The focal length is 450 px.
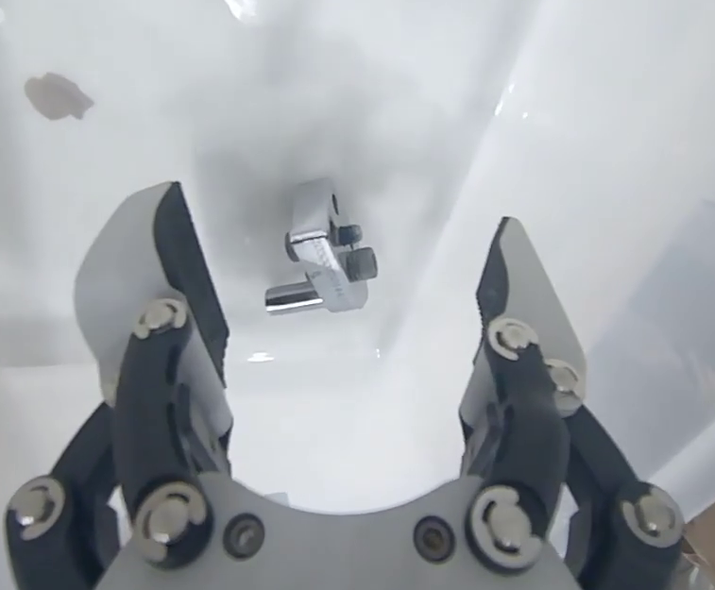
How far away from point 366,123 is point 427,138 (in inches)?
0.83

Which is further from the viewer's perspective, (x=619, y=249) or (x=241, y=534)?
(x=619, y=249)

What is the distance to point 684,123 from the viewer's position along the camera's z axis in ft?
0.527

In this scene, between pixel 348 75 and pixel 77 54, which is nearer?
pixel 77 54

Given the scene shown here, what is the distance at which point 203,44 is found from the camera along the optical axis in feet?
0.315

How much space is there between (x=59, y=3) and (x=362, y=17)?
6.9 cm

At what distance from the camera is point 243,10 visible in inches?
3.68

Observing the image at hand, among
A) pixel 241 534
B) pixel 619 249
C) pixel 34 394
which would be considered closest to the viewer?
pixel 241 534

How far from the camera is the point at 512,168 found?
15.2 cm

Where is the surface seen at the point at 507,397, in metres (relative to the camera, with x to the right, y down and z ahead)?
(0.027, 0.018, 0.087)

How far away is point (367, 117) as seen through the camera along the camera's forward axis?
0.404 ft

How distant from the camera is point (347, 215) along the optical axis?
0.145 meters

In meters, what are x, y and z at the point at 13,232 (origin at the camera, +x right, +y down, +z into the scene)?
(-0.093, -0.016, 0.112)

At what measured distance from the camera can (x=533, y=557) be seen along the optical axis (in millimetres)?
63

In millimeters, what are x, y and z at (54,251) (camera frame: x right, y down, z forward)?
(-86, -11, 120)

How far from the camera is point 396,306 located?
0.184 meters

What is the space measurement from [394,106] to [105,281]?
0.288 ft

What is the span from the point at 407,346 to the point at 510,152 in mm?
94

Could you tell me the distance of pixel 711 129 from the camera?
16.7cm

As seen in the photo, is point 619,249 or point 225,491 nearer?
point 225,491

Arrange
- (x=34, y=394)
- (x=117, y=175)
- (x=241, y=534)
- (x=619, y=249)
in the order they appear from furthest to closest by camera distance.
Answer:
(x=619, y=249) > (x=34, y=394) > (x=117, y=175) > (x=241, y=534)

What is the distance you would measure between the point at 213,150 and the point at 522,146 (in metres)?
0.098

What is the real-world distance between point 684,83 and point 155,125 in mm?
170
